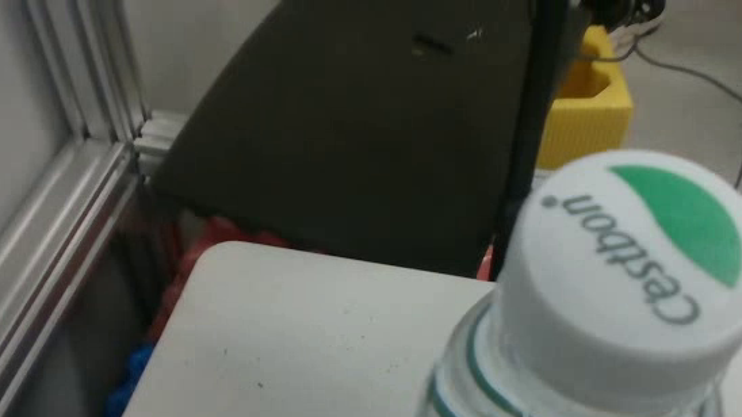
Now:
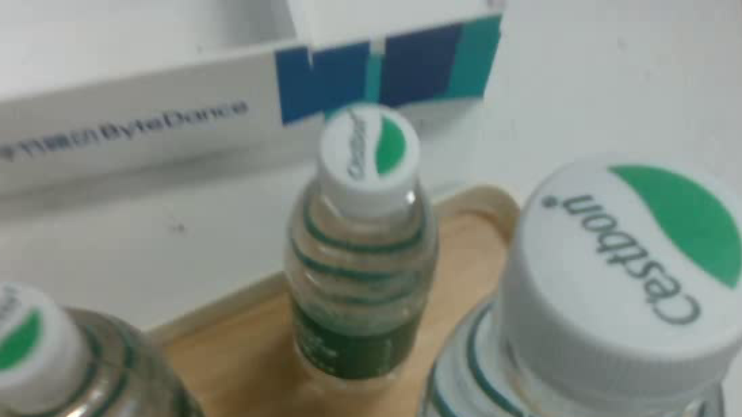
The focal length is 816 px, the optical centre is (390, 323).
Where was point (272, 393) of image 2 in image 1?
out of view
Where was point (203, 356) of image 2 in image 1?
out of view
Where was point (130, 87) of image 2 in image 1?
out of view
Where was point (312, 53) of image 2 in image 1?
out of view
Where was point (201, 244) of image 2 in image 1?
out of view
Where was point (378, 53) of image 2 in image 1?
out of view
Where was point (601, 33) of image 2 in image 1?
out of view
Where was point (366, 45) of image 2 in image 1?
out of view
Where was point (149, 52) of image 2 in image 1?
out of view
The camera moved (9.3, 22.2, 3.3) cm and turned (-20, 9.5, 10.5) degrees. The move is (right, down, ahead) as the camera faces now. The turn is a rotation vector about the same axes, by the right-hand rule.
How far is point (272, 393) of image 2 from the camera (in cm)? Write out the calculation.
Same point in image 1: out of view, so can't triangulate
Estimated depth ≈ 41.3 cm
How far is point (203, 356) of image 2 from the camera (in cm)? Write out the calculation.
Same point in image 1: out of view, so can't triangulate
Estimated depth ≈ 41.6 cm
